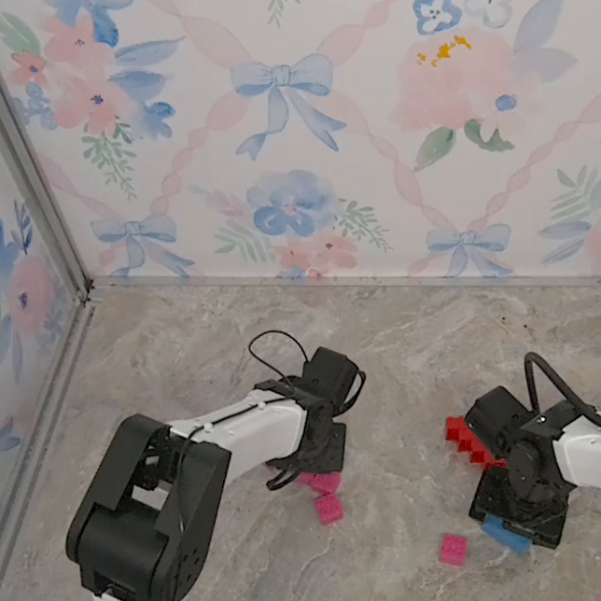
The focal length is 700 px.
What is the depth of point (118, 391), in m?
1.089
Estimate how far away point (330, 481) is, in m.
0.979
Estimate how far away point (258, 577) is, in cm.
90.2
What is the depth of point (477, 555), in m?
0.922
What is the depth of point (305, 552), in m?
0.923
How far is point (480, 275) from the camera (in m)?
1.263
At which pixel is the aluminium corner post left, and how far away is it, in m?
(67, 249), 1.183 m
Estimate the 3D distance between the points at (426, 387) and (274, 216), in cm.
38.1
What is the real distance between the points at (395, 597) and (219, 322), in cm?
54.2
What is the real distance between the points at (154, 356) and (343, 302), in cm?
32.8
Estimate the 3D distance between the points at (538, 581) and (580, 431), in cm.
32.1
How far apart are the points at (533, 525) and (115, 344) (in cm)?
72.3
